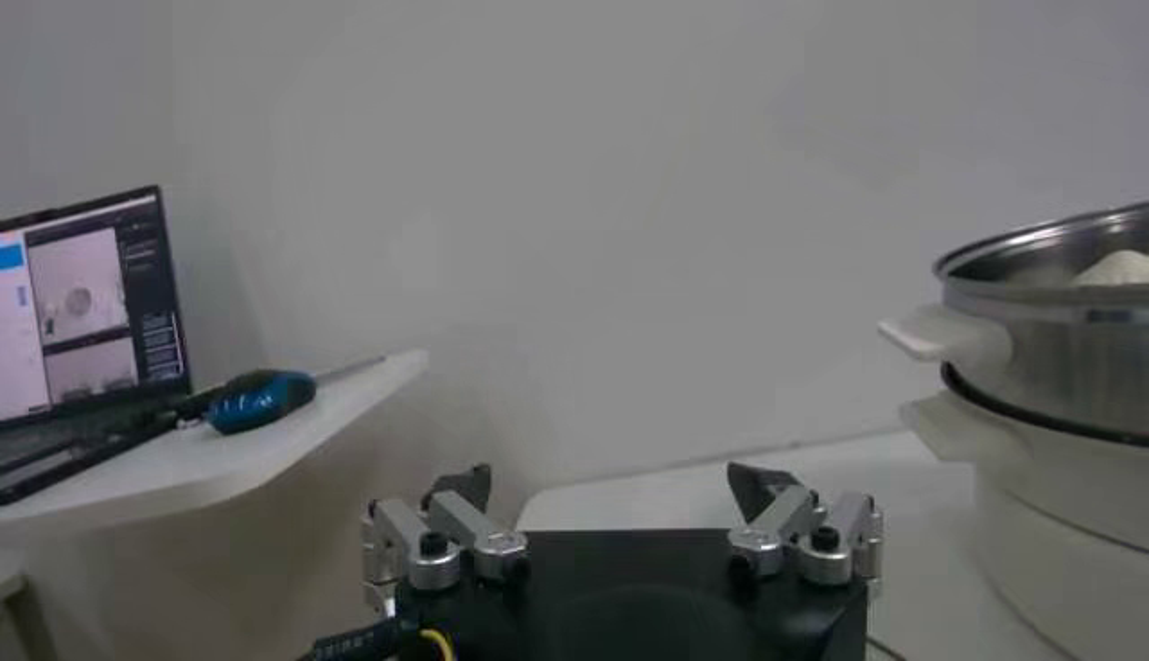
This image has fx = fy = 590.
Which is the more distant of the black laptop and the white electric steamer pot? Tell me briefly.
It would be the black laptop.
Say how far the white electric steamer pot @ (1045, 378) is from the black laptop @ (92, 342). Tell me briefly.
approx 86.2 centimetres
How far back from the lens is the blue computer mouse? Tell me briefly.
43.3 centimetres or so.
